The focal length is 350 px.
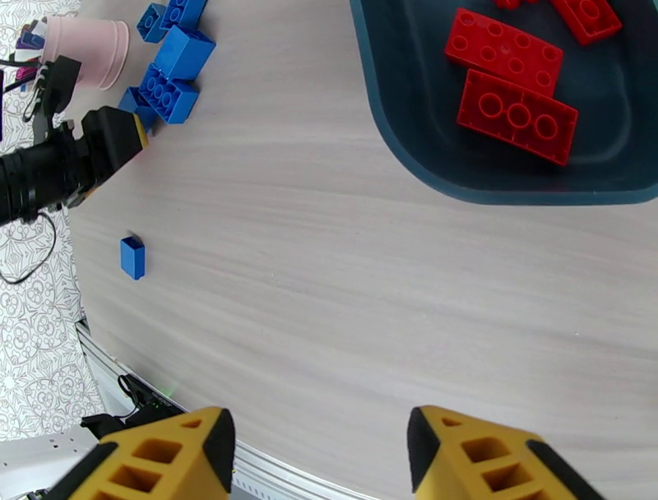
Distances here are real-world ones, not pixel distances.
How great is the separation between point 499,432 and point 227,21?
12.12 inches

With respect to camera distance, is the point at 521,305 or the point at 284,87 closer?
the point at 521,305

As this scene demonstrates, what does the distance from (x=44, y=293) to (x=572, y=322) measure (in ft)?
2.493

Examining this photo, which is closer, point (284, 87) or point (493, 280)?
point (493, 280)

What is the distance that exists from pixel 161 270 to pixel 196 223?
0.086m

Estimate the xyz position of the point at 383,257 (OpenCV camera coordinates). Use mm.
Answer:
(37, 3, 224)

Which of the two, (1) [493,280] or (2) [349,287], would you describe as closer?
(1) [493,280]

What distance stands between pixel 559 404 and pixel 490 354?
0.246 feet

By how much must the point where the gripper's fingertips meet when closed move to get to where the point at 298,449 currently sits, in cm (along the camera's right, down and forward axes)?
(-3.0, 15.4, 22.8)

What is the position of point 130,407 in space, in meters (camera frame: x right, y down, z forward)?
(-0.363, 0.285, 0.515)

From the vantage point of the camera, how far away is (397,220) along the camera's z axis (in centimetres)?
21.3

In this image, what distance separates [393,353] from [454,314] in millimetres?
54

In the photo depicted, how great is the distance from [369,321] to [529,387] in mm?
129

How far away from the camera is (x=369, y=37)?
0.126 metres

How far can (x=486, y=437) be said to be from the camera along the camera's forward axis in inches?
2.65

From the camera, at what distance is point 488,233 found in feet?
0.620

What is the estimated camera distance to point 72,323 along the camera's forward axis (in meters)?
0.550

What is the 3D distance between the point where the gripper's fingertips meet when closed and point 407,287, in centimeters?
14.4

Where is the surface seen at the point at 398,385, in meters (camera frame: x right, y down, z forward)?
(0.054, 0.099, 0.244)

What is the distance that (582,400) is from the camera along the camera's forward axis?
0.581 ft

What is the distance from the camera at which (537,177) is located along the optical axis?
0.147 m

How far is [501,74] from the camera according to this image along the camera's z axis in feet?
0.463

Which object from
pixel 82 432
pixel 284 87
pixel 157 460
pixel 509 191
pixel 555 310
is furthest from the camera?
pixel 82 432

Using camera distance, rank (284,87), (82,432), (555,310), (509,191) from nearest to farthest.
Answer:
(509,191) → (555,310) → (284,87) → (82,432)

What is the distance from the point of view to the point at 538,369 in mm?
191

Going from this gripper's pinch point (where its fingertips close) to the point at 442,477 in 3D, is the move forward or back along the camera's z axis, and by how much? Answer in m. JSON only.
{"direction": "back", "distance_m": 0.029}

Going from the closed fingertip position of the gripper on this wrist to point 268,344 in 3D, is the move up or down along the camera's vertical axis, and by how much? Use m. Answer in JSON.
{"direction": "down", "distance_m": 0.029}
